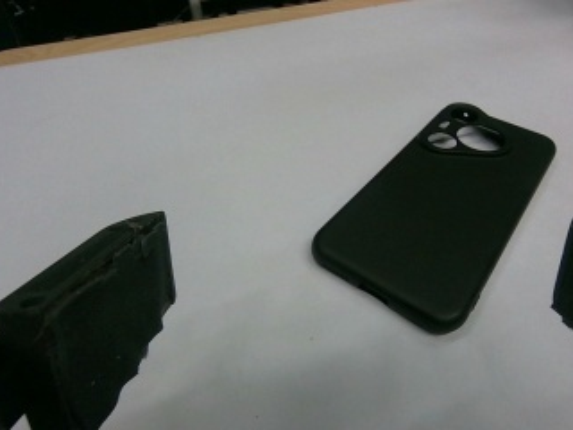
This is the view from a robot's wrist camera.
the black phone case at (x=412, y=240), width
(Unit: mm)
75 millimetres.
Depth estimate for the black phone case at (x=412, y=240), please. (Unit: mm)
185 millimetres.
